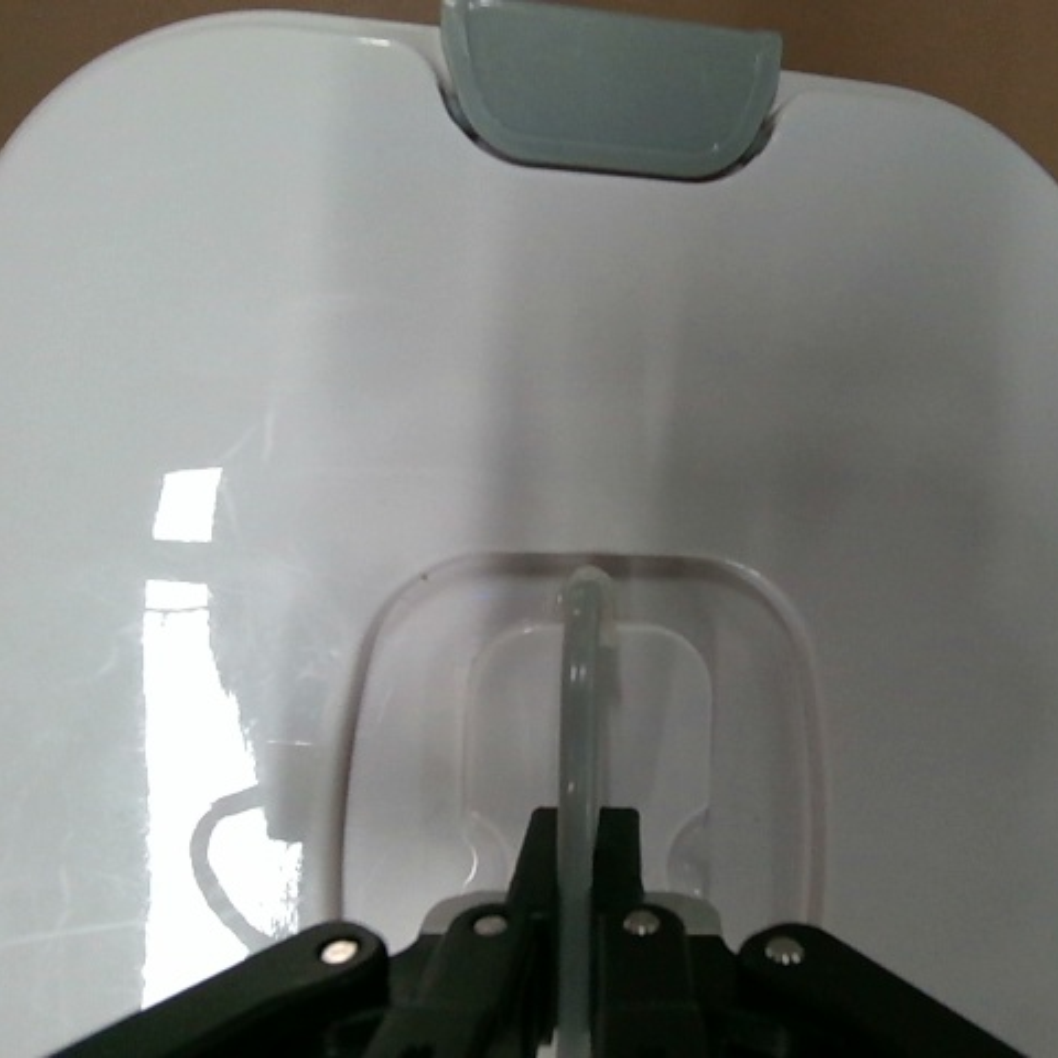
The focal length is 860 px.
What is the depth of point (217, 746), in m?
0.179
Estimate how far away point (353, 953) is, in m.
0.108
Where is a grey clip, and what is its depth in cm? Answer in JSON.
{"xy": [558, 87], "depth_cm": 19.2}
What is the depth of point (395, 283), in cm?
18.9
